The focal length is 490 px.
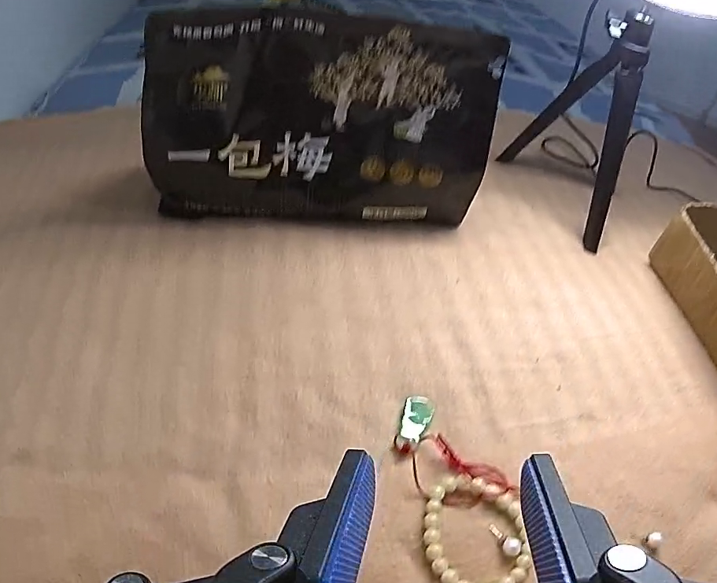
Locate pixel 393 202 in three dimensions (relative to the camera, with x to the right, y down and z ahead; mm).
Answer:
(23, -62, 333)

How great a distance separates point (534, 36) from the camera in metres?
0.882

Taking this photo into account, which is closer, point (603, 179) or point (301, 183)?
point (301, 183)

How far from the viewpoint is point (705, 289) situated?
29.3 centimetres

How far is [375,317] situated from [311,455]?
3.77 inches

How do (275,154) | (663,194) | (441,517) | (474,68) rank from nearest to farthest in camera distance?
(441,517) < (474,68) < (275,154) < (663,194)

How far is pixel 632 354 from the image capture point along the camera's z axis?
29.1 centimetres

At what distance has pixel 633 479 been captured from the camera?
226 millimetres

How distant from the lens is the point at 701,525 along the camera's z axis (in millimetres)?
205

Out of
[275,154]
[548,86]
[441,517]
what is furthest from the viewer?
[548,86]

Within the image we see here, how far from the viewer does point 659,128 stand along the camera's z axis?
632 mm

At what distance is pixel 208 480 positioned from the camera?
0.694ft

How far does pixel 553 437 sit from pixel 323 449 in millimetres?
126

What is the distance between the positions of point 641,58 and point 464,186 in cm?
18.3

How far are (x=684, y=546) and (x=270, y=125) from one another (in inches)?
14.12

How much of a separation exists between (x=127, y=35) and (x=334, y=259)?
656 mm

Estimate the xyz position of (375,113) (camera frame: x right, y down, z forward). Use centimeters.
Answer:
(0.7, -11.5, 30.1)

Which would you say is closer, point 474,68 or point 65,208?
point 474,68

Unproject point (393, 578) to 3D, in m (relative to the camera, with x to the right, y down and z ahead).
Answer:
(0.011, 0.126, 0.188)

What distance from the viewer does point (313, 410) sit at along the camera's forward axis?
0.799 ft

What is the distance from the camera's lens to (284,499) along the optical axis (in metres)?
0.209

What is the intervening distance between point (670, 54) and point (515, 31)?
116.1cm

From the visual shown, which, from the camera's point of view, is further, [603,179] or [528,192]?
[528,192]
